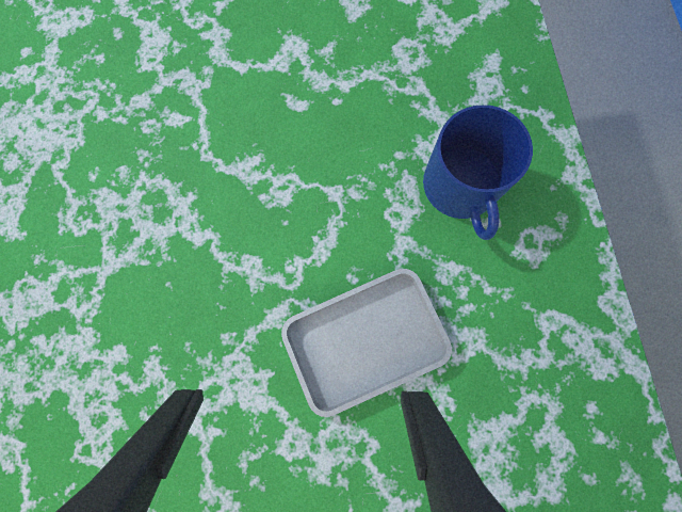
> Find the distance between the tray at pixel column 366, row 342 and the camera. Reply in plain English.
17.1 inches or so.
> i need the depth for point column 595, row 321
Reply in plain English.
Maybe 16.9 inches.
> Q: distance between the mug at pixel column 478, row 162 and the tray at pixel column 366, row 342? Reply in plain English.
Looks like 9.8 inches.
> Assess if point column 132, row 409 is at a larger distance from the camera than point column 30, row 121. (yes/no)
no
